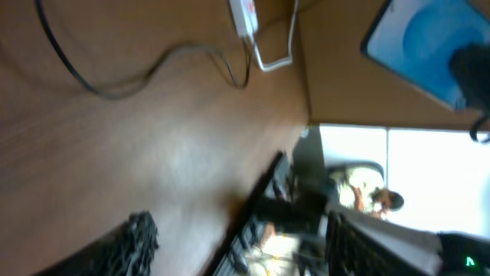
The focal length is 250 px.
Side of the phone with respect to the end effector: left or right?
Right
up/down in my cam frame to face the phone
Up
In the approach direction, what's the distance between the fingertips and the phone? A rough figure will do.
163 mm
